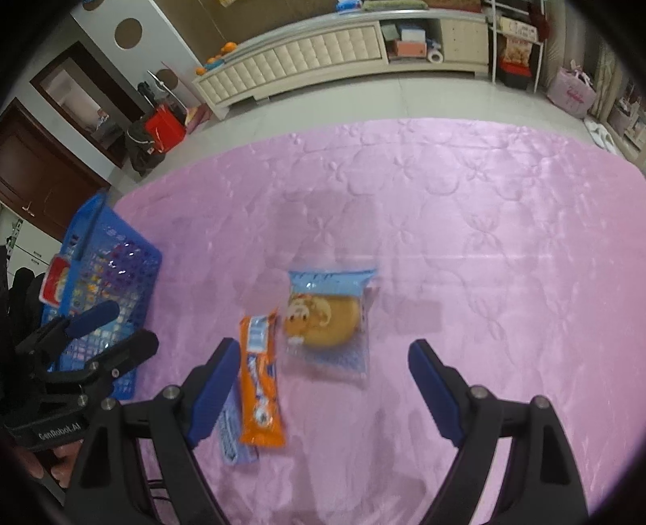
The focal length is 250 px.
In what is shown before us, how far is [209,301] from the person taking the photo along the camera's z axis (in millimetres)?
230

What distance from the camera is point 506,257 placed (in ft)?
0.519

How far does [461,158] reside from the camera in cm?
20.1

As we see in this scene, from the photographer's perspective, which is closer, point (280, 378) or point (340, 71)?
point (280, 378)

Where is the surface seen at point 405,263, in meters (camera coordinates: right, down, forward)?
(0.063, -0.010, 0.184)

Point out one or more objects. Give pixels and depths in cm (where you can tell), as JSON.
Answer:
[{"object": "clear-wrapped bun", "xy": [327, 323]}, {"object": "orange bar", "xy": [259, 376], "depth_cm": 16.6}, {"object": "blue basket", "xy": [117, 259], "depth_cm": 21.3}, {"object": "blue pack", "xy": [232, 436], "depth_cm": 15.2}]

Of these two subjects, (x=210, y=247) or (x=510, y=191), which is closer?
(x=510, y=191)

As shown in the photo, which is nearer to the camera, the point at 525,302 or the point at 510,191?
the point at 525,302

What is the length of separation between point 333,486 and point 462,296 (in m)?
0.174

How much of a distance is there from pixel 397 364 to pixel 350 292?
0.201 ft

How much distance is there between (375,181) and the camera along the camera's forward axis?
0.221 meters

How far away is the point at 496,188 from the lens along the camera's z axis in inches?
7.06

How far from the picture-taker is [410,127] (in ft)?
0.769

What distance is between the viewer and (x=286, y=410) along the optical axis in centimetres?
17.0

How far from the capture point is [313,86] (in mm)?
1138

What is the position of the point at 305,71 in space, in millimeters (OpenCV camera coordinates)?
(-102, -1130, 1018)

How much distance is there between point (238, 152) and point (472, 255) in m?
0.326

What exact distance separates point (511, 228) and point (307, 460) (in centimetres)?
25.0
